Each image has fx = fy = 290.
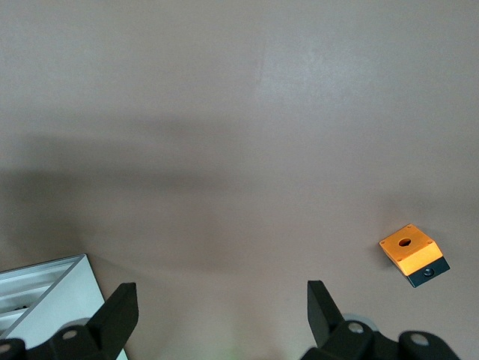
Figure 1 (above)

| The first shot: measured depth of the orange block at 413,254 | 49.5 cm |
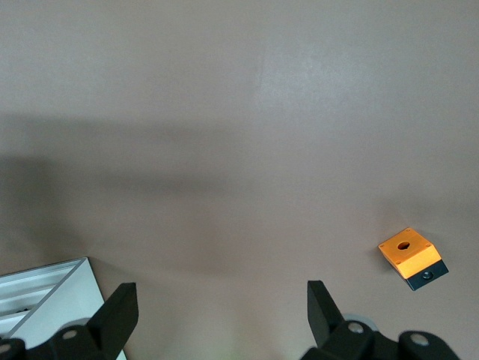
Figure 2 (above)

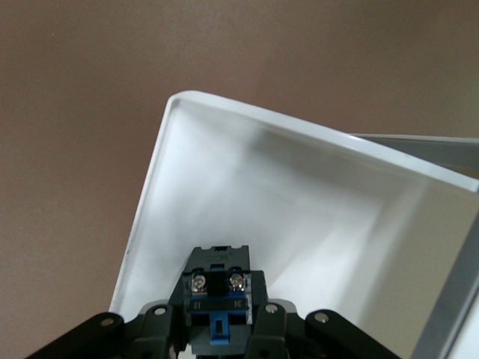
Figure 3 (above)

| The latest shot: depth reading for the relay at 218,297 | 12.1 cm |
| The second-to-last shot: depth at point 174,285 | 60.2 cm |
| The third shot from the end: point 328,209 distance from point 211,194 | 22.4 cm |
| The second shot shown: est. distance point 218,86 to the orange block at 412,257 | 44.8 cm |
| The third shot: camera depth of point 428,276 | 14.2 cm |
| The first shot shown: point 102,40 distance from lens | 47.2 cm |
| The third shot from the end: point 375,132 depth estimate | 51.2 cm |
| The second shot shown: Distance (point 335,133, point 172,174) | 30.7 cm |
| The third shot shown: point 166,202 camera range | 14.8 cm |
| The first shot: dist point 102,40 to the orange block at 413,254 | 63.6 cm |
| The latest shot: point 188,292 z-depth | 12.3 cm |
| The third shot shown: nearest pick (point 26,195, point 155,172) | point 155,172 |
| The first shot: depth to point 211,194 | 54.6 cm |
